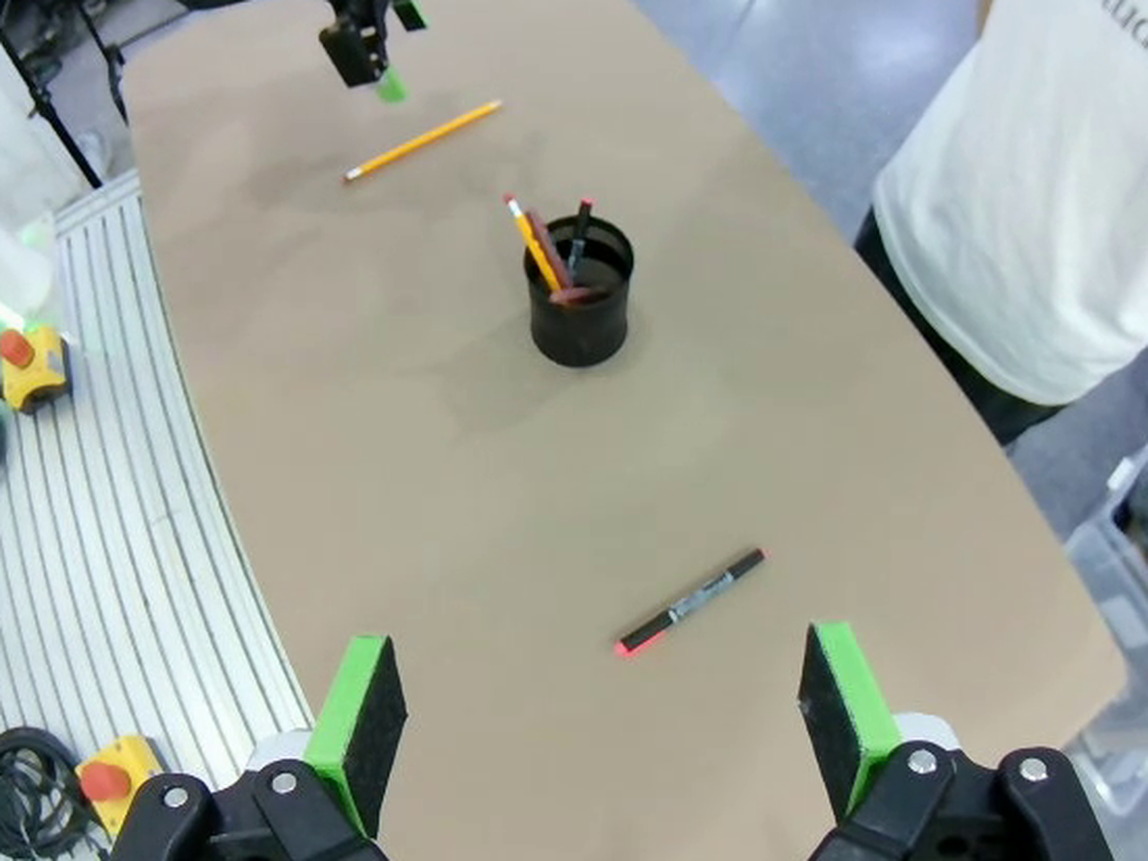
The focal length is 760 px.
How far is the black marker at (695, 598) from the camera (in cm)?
57.4
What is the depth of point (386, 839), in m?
0.49
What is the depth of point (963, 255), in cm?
68.9
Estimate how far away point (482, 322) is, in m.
0.64
